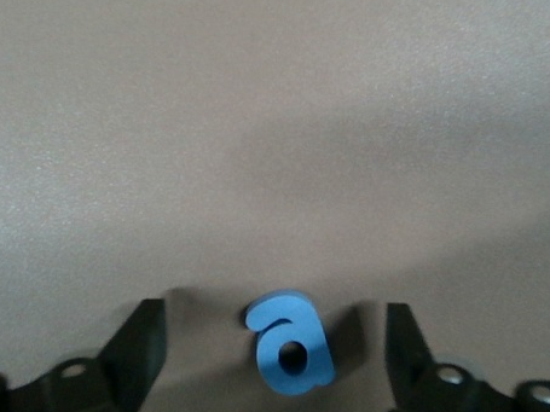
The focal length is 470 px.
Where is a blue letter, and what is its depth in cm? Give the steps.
Pixel: (283, 317)
Edge pixels: (275, 291), (303, 393)
Size in pixels = sqrt((303 - 275)^2 + (393 - 291)^2) = 106 px
Actual size ≈ 3.4 cm
Depth = focal length * actual size / size in pixels = 470 * 3.4 / 106 = 15.1 cm
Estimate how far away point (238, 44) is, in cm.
16.2
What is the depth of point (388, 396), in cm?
16.3
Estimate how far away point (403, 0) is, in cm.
16.8
